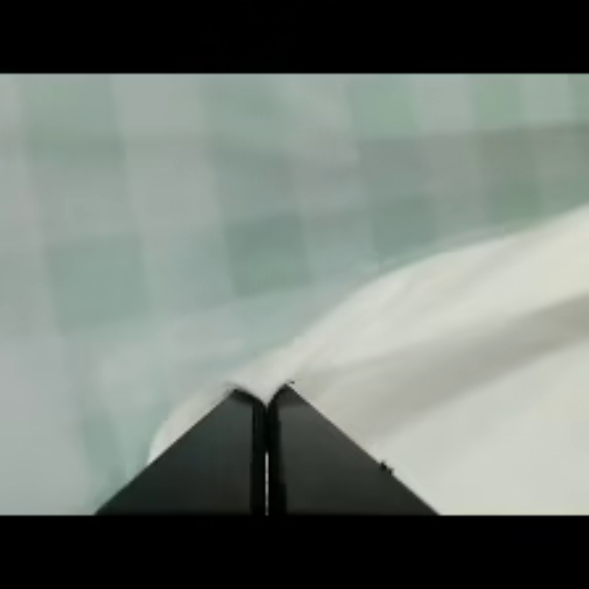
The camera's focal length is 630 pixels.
Prompt: Is the distance from the camera to the surface at [127, 156] smaller than the distance from the camera to the surface at [374, 177]?
Response: yep

Prompt: Is the distance from the camera to the surface at [464, 106] smaller than the distance from the camera to the surface at [161, 95]?
Response: nope

Prompt: What's the depth to the surface at [295, 211]? No need to be exact.
Response: 298 millimetres

